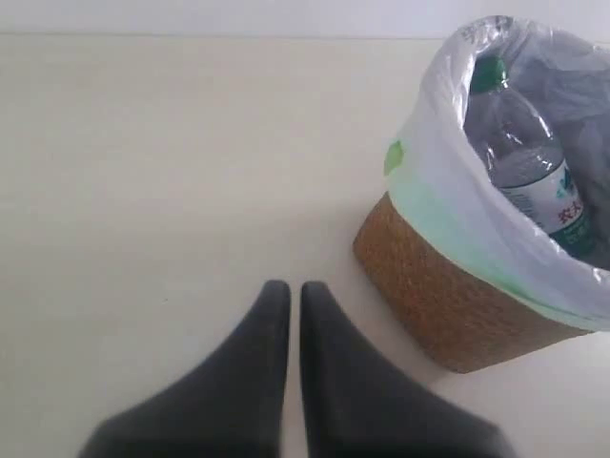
Operator: Could you figure out which of the surface at (325,236) and the wastebasket near (438,297) is farther away?
Options: the surface at (325,236) | the wastebasket near (438,297)
Robot: the surface at (325,236)
Operator: How far into the scene is the bottle near (524,162), counting from the camera?
Options: 0.417 metres | 0.648 metres
Robot: 0.417 metres
Operator: Which is nearer to the camera, would you say: the surface at (301,110) or the surface at (98,315)?
Options: the surface at (301,110) | the surface at (98,315)
Robot: the surface at (98,315)
Operator: Say the depth of the surface at (100,185).
Options: 0.473 metres | 0.896 metres | 1.698 metres
Robot: 0.473 metres
Operator: Looking at this photo, is the surface at (177,27) farther from the camera than the surface at (449,52)?
Options: Yes | No
Robot: Yes
